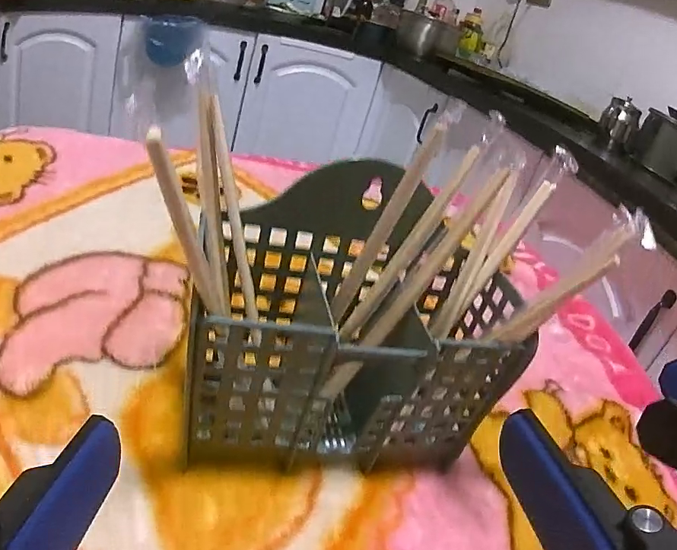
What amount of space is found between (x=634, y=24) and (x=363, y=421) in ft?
4.812

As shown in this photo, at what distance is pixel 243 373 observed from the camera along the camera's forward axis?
0.669 feet

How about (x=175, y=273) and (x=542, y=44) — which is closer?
(x=175, y=273)

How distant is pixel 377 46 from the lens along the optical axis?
1.369m

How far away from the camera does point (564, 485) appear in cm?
8.0

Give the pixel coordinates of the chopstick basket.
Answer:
(348, 388)

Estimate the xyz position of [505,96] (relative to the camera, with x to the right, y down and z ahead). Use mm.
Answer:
(384, -407, 969)

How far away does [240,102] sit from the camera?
1.361 metres

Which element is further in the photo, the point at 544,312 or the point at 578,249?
the point at 578,249

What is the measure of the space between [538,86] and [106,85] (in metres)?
1.433

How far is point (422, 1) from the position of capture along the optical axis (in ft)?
5.595

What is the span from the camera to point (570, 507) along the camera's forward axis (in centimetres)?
7.5

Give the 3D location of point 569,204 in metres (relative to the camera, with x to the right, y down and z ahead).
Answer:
(0.375, -0.117, 0.690)

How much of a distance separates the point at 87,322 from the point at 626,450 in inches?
18.30

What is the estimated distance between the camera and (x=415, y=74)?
1194 mm

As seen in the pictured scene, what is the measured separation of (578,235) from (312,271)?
0.579m

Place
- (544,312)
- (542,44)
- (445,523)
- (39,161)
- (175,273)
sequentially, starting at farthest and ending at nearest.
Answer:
(542,44) > (39,161) > (175,273) > (445,523) > (544,312)

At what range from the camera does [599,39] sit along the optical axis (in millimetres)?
1200
